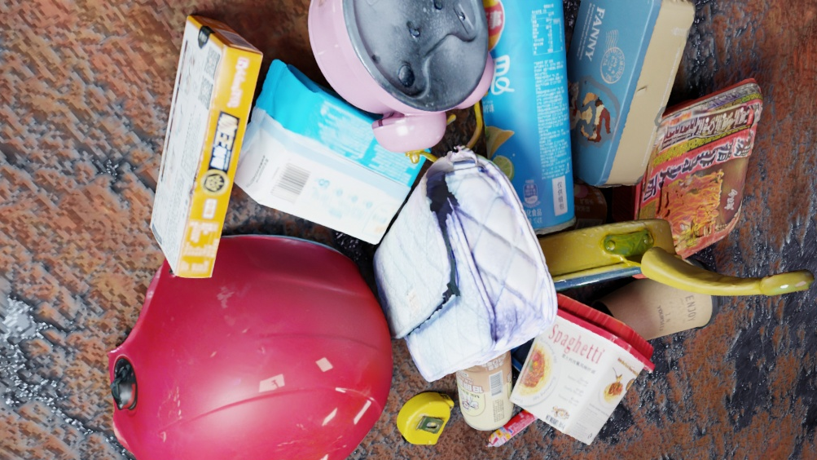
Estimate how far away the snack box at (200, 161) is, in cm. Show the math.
Edges: (226, 26), (177, 275)
Physical span parallel to the image plane: about 16.5 cm
Span in pixels = sqrt((226 - 177)^2 + (275 - 26)^2) = 254 px
Focal length: about 750 px
Depth = focal length * physical span / span in pixels = 750 * 16.5 / 254 = 48.7 cm
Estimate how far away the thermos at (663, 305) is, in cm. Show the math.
Edges: (603, 297), (707, 324)
Physical span parallel to the image plane: about 12.7 cm
Span in pixels = sqrt((707 - 603)^2 + (324 - 297)^2) = 107 px
Depth = focal length * physical span / span in pixels = 750 * 12.7 / 107 = 89.0 cm
